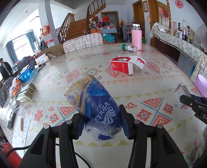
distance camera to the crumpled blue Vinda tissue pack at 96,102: 8.9 centimetres
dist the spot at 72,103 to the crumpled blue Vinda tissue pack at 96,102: 2.7 centimetres
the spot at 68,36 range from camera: 310.9 centimetres
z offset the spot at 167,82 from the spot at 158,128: 16.8 centimetres
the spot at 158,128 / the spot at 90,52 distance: 59.2 centimetres
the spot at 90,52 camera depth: 55.0 centimetres
